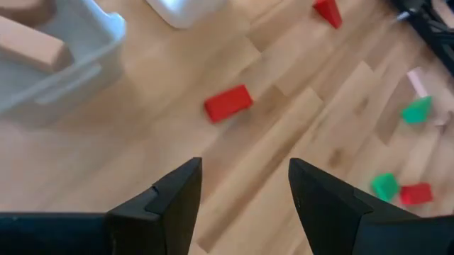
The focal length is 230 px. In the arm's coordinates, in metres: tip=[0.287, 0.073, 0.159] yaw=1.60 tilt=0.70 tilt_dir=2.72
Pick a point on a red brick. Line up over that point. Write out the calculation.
Red brick: pixel (228, 104)
Going straight down, the gripper lands at: (185, 183)
Offset right in the picture ≈ 0.047 m
Offset up in the picture ≈ 0.100 m
Picture right, in the arm's axes = (cos(yaw), sin(yaw)) = (cos(1.60), sin(1.60)) = (-0.029, 1.000)
Picture up, in the arm's axes = (-sin(yaw), cos(yaw)) = (-1.000, -0.029)
Move = offset right * picture right + offset up * picture up = 0.047 * (-0.029, 1.000) + 0.100 * (-1.000, -0.029) = (-0.101, 0.044) m
New position = tip + move = (0.287, 0.073) + (-0.101, 0.044) = (0.186, 0.117) m
Distance to move = sqrt((-0.101)^2 + 0.044^2) = 0.110 m
Lined up before the move (within 0.02 m)? 0.110 >= 0.02, so no
